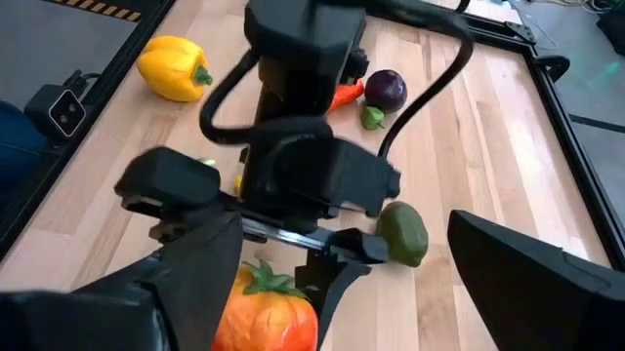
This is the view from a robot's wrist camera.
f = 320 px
how far forward must the claw go to be level with the purple eggplant
A. 18 centimeters B. 40 centimeters C. 8 centimeters D. 4 centimeters
B.
Relative to my gripper, is the purple eggplant on the left or the right?
A. right B. left
A.
In this wrist-cam shot, should you move up or down to point straight at the purple eggplant?
A. up B. down
A.
